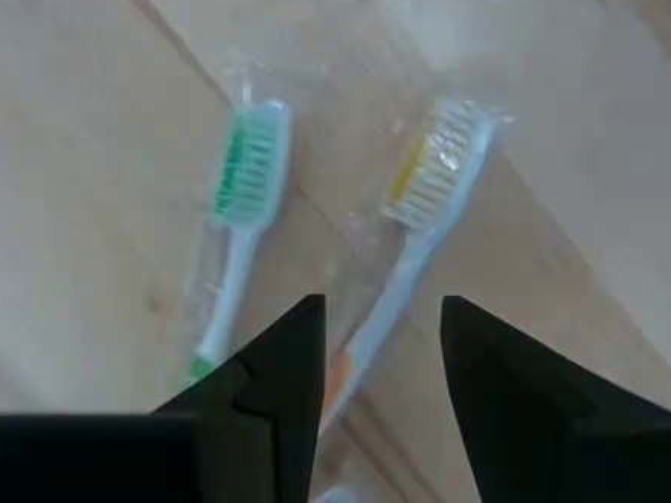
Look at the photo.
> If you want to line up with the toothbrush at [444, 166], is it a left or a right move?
right
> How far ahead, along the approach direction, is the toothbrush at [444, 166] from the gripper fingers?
about 1.6 centimeters
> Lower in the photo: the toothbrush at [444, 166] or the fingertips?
the fingertips
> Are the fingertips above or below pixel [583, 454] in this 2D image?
above
